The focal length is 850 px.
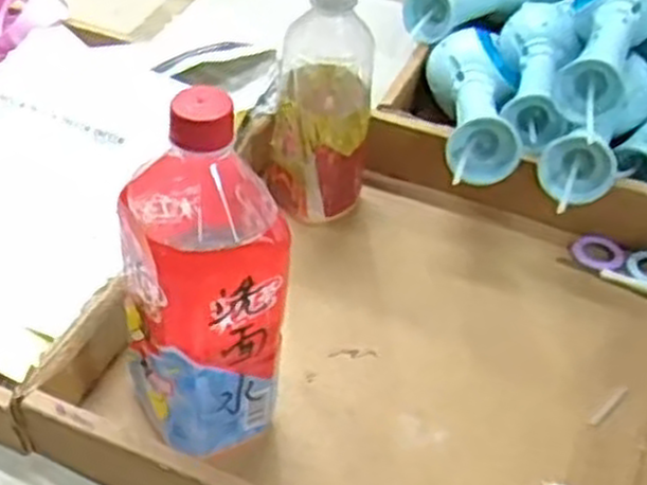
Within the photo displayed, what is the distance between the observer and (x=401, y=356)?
1.900ft

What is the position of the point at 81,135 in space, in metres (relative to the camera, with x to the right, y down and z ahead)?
(-0.185, -0.082, 0.641)

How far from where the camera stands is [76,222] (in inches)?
23.09

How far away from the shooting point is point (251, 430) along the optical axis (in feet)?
1.629

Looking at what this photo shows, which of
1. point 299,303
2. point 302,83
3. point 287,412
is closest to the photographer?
point 287,412

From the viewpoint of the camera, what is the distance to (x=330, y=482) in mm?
500

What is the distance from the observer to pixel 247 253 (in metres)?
0.410

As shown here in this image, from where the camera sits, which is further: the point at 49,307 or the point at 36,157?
the point at 36,157

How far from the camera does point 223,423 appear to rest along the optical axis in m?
0.479

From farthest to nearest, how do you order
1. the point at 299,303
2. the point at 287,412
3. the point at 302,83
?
the point at 302,83, the point at 299,303, the point at 287,412

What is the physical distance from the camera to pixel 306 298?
61.1 centimetres

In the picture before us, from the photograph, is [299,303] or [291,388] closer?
[291,388]

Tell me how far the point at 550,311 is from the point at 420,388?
4.75 inches

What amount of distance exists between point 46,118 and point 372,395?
1.083 feet

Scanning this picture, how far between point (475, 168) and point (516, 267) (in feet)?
0.273

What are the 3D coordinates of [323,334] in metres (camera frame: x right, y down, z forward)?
(0.000, 0.064, 0.586)

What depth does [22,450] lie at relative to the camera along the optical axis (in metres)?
0.490

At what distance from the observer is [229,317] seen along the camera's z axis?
1.393 ft

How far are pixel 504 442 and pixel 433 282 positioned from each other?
14.2 cm

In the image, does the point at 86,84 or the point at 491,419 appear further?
the point at 86,84

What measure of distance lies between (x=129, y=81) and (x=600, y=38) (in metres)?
0.369

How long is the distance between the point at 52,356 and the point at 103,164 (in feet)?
0.599

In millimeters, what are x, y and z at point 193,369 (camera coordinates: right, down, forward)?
(-69, 67, 440)
